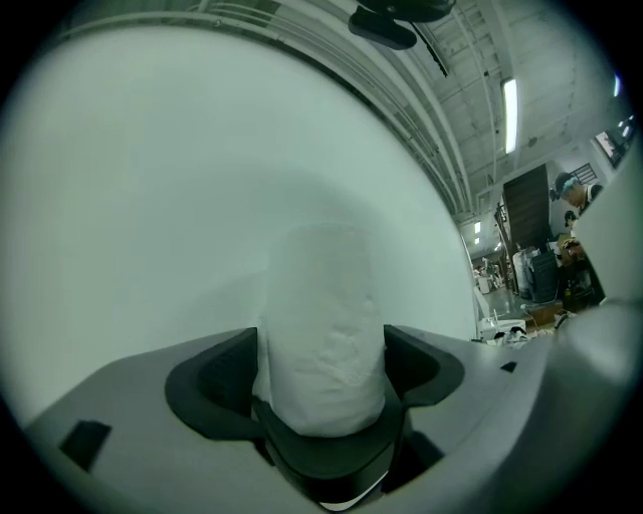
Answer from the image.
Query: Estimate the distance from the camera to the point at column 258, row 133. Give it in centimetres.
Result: about 15.7cm
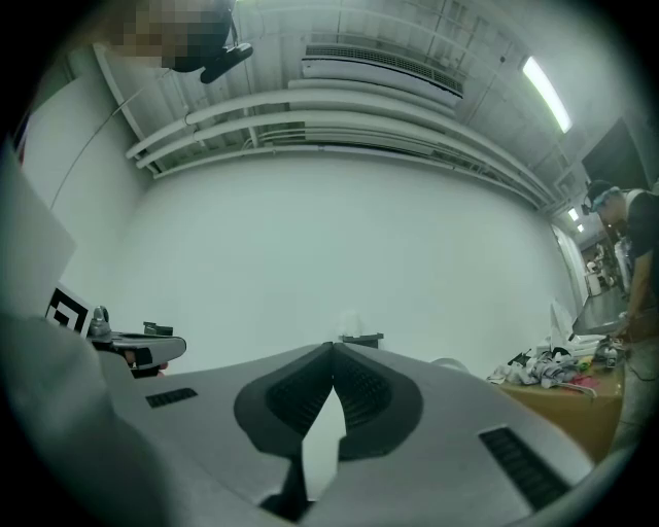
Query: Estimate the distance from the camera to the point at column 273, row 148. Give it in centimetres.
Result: about 124.0cm
